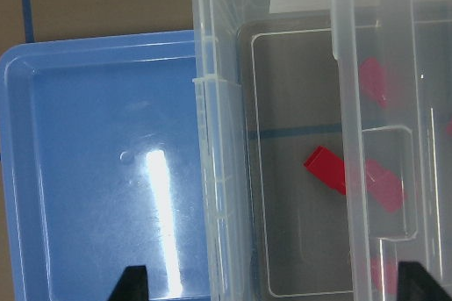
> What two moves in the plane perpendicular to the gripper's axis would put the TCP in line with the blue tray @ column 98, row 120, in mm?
left by 177 millimeters, up by 30 millimeters
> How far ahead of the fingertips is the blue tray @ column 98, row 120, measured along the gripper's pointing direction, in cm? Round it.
about 32 centimeters
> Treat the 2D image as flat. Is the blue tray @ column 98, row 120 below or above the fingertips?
above
